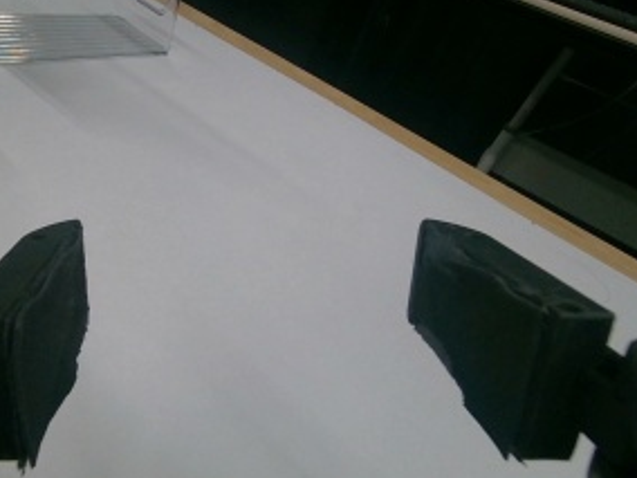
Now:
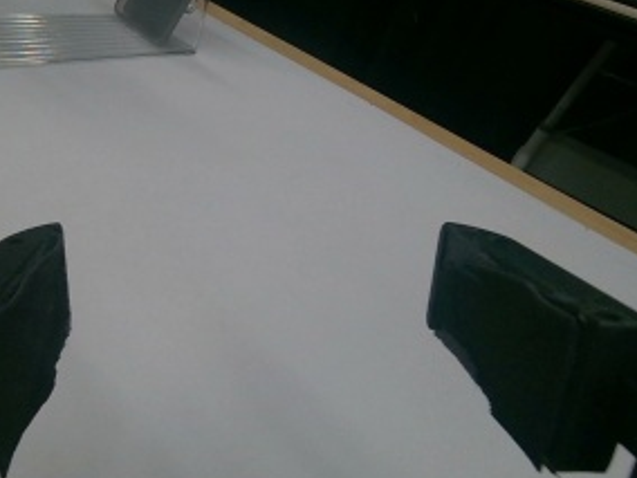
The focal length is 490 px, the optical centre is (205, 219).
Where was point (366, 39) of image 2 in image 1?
[340, 41]
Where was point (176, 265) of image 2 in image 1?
[145, 258]
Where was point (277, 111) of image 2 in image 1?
[247, 111]
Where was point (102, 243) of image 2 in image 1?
hidden
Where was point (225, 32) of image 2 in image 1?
[198, 34]
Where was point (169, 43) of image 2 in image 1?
[142, 44]
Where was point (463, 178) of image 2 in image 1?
[423, 176]
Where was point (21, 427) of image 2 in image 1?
on the gripper
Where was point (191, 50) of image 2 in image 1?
[164, 51]
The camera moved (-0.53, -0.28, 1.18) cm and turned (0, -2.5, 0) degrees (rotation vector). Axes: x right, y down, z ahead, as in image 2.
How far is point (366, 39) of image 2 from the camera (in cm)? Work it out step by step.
In image 1: (340, 41)
Lens distortion: small
Without the rotation = (340, 41) rotated by (0, 2.5, 0) degrees = (363, 39)
Disparity in x = 363 - 366 = -3 px, too small to triangulate
Depth ~ 147.0 cm
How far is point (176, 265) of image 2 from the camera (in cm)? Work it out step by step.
In image 1: (145, 258)
Lens distortion: small
Without the rotation = (145, 258) rotated by (0, 2.5, 0) degrees = (167, 258)
Disparity in x = 167 - 176 = -9 px, too small to triangulate
Depth ~ 23.4 cm
